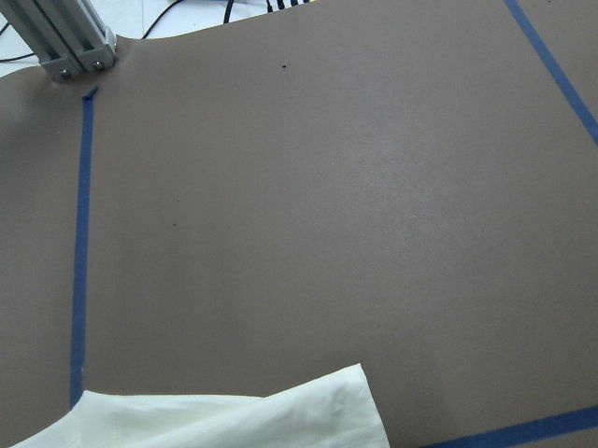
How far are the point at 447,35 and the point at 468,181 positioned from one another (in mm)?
156

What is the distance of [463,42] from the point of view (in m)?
0.380

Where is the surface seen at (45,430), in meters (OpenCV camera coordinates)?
(-0.161, 0.131, 0.271)

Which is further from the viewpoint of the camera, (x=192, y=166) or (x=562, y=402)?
(x=192, y=166)

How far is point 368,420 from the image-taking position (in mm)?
250

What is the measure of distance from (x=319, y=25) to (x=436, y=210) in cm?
22.3

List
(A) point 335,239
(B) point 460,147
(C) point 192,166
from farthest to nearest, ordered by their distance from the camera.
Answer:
(C) point 192,166
(B) point 460,147
(A) point 335,239

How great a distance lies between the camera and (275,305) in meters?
0.292

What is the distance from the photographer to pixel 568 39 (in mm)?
366

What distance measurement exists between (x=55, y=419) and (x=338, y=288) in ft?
0.657

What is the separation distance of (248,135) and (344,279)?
0.151m

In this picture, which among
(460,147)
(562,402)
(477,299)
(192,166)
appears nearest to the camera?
(562,402)

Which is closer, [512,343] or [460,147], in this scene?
[512,343]

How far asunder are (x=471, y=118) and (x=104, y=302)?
311mm

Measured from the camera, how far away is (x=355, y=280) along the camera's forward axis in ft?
0.962

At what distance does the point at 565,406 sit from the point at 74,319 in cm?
31.8

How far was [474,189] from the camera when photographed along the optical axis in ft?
1.028

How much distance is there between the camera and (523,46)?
370mm

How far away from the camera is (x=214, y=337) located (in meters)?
0.287

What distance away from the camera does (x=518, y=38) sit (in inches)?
14.72

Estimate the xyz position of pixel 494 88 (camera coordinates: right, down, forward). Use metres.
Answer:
(0.159, -0.110, 0.353)

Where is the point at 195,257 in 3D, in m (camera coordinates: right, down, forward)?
(-0.076, 0.025, 0.316)

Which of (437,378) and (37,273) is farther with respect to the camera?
(37,273)
